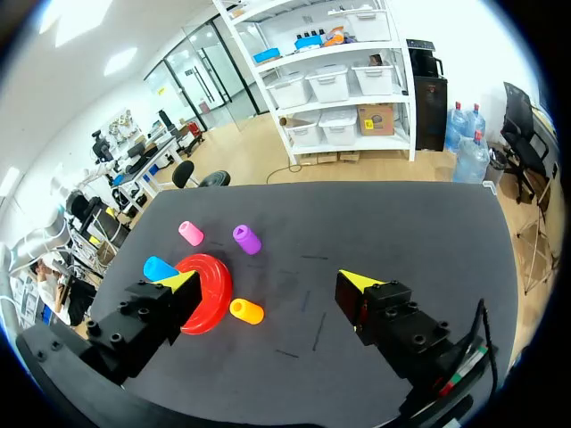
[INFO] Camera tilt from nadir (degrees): 45 degrees
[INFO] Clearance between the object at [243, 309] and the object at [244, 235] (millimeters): 106 mm
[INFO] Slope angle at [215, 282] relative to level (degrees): 2 degrees
